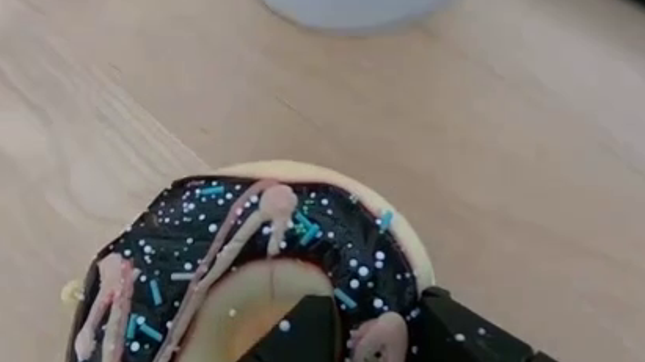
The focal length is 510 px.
**Camera-to-chocolate-iced donut @ column 244, row 312 range?
[a] 100 millimetres [b] 218 millimetres [c] 148 millimetres**
[a] 100 millimetres

**What's the distance to the point at column 496, row 306 from the camera position?
[a] 417 millimetres [b] 90 millimetres [c] 251 millimetres [d] 150 millimetres**
[d] 150 millimetres

**How far is the point at column 47, row 174 from me, looking through this camera?
[a] 183 millimetres [b] 61 millimetres [c] 106 millimetres**
[a] 183 millimetres

**how far away is the point at column 43, row 121 from the camera in this shot
[a] 194 millimetres [b] 396 millimetres**
[a] 194 millimetres

**please estimate depth for the point at column 142, row 94
[a] 437 millimetres [b] 196 millimetres [c] 293 millimetres**
[b] 196 millimetres

**What's the camera's distance to the point at column 41, row 110?
[a] 196 millimetres [b] 430 millimetres**
[a] 196 millimetres

**The point at column 459, row 25 is how far from the camera?
[a] 406 millimetres [b] 201 millimetres**
[b] 201 millimetres

